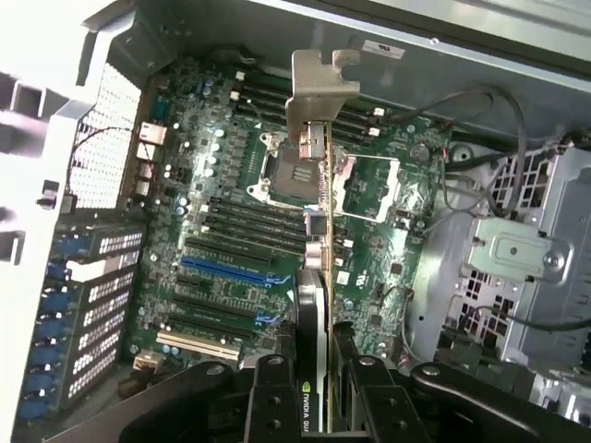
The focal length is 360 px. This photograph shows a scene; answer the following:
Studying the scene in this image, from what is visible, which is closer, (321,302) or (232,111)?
(321,302)

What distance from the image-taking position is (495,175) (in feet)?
1.212

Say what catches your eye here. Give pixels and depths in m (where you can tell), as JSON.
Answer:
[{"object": "processor socket", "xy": [291, 171], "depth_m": 0.377}, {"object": "motherboard", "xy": [231, 202], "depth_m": 0.375}, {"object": "bracket", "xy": [324, 83], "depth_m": 0.127}, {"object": "gpu", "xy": [328, 231]}, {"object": "black cooler", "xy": [310, 313], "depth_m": 0.145}]

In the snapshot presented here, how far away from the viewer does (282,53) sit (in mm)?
319

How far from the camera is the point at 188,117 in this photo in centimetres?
37.4

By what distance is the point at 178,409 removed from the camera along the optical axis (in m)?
0.085

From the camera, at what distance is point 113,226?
0.307 metres

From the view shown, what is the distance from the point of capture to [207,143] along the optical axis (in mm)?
375

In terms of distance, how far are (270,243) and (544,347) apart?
268 millimetres

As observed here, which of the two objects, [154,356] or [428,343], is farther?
[428,343]

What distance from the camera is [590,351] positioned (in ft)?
1.031

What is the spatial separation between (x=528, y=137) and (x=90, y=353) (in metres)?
0.463

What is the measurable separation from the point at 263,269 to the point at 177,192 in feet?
0.395

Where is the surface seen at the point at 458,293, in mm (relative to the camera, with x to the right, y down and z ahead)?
(182, 75, 401)

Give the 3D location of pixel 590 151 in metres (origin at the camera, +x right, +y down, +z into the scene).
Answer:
(0.262, -0.066, 0.318)

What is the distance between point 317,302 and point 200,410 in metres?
0.066

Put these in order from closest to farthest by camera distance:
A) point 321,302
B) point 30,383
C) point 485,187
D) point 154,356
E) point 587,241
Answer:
point 321,302 → point 30,383 → point 587,241 → point 154,356 → point 485,187

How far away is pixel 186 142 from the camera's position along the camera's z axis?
364mm
